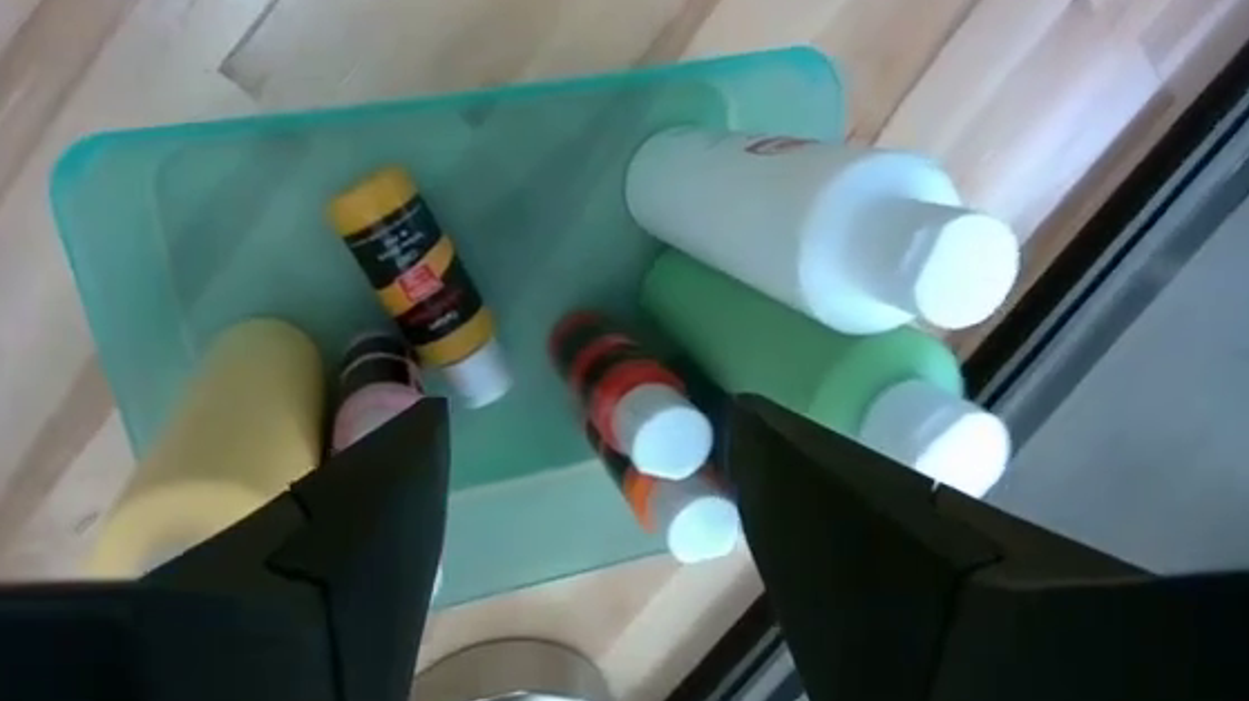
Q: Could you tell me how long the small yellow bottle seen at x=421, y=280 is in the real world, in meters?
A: It's 0.099 m long.
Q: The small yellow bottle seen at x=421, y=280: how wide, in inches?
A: roughly 1.3 in
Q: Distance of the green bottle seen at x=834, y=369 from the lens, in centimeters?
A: Close to 19.8 cm.
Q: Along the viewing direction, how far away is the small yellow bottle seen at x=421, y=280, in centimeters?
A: Approximately 26.8 cm.
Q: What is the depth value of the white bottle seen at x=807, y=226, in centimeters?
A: Looks like 17.9 cm.
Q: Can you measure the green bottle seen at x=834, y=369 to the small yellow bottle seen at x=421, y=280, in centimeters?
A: About 14.4 cm, straight-line.
